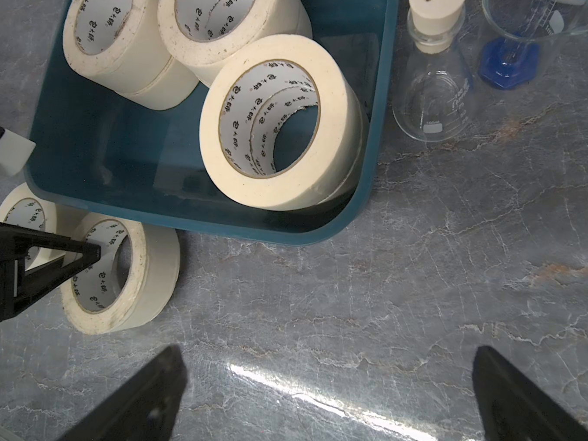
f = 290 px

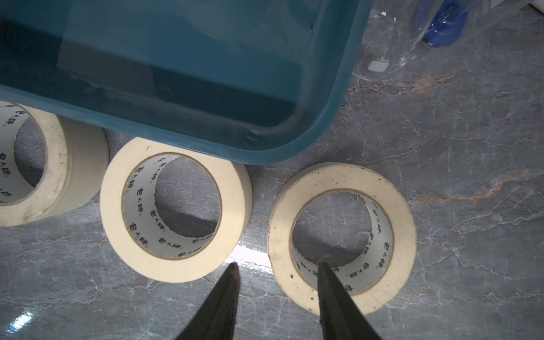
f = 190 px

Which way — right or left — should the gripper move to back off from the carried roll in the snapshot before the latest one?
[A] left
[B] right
B
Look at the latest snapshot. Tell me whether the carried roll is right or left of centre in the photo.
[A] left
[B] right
A
